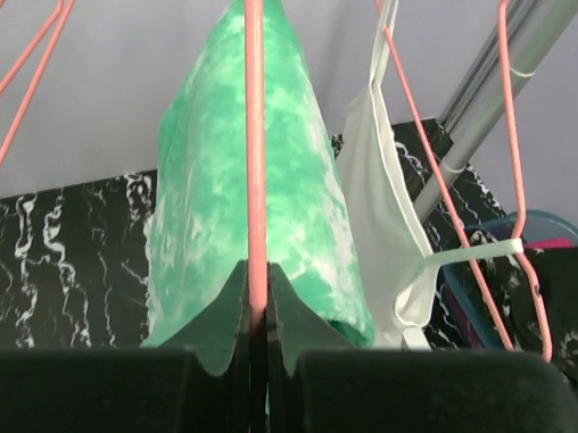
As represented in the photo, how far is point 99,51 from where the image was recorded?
0.510 meters

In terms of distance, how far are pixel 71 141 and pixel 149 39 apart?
0.196 meters

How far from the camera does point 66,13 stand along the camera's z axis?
45.2 centimetres

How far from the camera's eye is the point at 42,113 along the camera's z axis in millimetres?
551

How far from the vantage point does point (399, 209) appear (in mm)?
407

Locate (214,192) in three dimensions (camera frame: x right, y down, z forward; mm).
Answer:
(-30, -10, 179)

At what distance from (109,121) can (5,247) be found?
232 mm

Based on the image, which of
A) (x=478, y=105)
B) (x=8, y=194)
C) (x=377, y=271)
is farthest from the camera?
(x=478, y=105)

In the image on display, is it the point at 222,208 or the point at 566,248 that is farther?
the point at 566,248

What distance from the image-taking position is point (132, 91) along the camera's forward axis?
1.892 feet

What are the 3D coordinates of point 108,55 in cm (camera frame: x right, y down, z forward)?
(-21.6, -19.4, 51.9)

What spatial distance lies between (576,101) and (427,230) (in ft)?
0.928

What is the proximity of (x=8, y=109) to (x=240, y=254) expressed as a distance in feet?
1.663

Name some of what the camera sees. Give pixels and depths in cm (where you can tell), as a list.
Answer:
- blue basket [541, 221]: 69.5 cm
- trousers [211, 200]: 17.7 cm
- pink wire hanger [255, 109]

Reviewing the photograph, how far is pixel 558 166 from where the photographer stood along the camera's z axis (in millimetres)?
709

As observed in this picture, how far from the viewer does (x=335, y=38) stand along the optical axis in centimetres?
62.8

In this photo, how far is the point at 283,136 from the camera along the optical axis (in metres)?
0.191

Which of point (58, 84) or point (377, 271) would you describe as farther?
point (58, 84)
